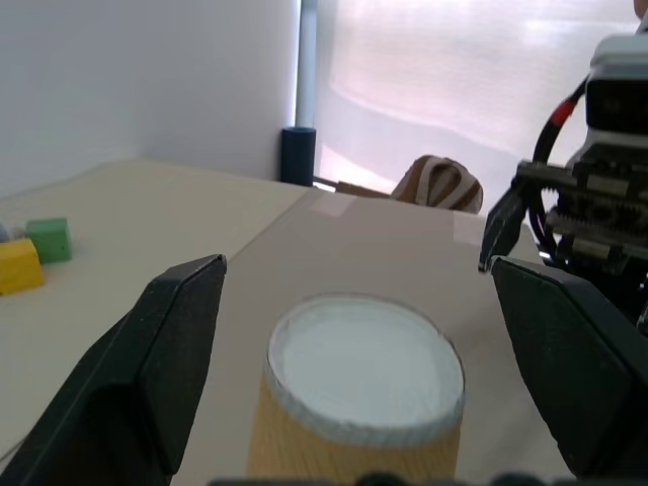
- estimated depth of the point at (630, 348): 6.1 cm
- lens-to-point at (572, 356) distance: 7.0 cm
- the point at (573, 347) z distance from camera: 7.0 cm
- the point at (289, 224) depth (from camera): 58.9 cm
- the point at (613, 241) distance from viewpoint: 19.5 cm
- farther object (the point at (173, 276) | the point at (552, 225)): the point at (552, 225)
